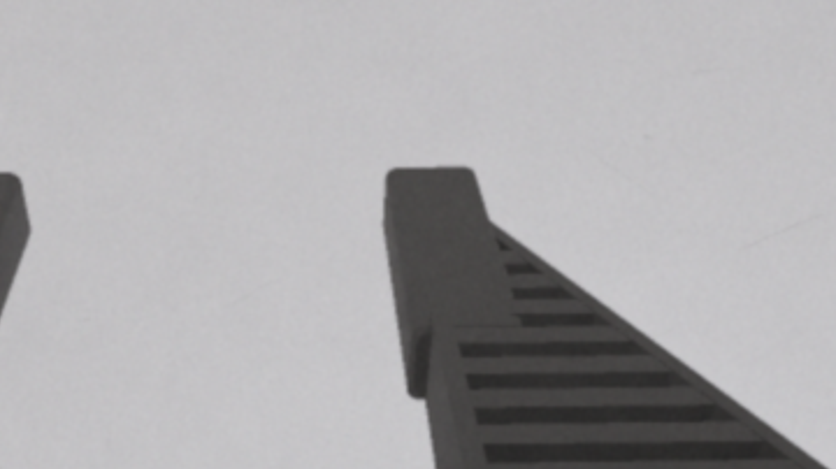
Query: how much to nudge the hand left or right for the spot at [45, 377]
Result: My estimate is 4.8 centimetres left.
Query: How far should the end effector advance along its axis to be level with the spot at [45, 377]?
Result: That'd be 6.8 centimetres.
